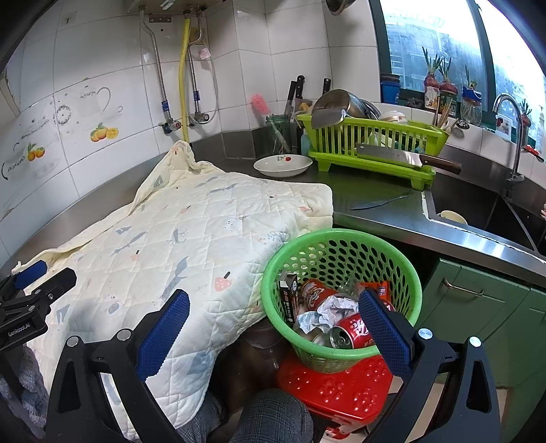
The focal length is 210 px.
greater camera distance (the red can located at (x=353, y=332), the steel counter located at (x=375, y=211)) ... steel counter
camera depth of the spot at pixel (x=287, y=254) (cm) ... 39.4
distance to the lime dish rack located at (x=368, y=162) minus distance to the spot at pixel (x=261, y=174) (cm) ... -14.6
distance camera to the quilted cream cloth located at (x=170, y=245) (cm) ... 37.4
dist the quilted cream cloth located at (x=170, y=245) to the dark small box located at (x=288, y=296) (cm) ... 24.5
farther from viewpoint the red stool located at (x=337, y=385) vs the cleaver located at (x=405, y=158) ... cleaver
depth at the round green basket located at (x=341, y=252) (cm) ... 43.6
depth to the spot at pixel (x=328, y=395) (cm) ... 35.2
